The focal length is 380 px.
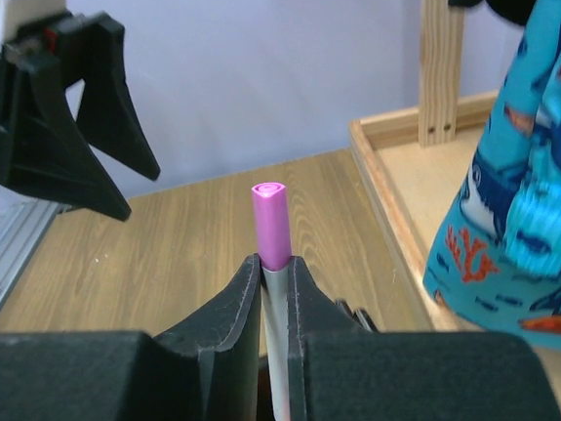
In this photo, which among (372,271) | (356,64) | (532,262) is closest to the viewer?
(532,262)

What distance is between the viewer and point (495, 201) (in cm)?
19.8

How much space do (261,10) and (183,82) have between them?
14.9 centimetres

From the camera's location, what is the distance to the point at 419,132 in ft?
1.749

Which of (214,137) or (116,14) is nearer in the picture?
(116,14)

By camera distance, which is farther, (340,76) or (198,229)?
(340,76)

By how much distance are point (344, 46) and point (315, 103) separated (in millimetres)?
92

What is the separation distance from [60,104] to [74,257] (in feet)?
1.157

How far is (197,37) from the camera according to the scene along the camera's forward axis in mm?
519

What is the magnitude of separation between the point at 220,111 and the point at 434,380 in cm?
59.1

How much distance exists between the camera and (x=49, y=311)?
0.457 metres

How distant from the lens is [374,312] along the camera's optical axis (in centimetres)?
36.0

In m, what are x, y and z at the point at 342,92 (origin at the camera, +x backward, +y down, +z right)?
(-0.583, -0.180, 0.096)

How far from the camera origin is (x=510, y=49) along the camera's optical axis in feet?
1.860

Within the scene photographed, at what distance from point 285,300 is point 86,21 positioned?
0.770 ft

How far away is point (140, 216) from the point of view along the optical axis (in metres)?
0.567

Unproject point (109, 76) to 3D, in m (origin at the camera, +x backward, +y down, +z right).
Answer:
(-0.285, -0.099, -0.126)

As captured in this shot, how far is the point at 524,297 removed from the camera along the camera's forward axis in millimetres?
225

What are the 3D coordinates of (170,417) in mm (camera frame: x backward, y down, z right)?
(-48, 26, -14)

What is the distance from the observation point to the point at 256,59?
543mm

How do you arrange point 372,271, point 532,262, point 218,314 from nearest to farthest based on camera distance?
point 218,314, point 532,262, point 372,271

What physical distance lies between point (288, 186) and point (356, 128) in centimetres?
12.3
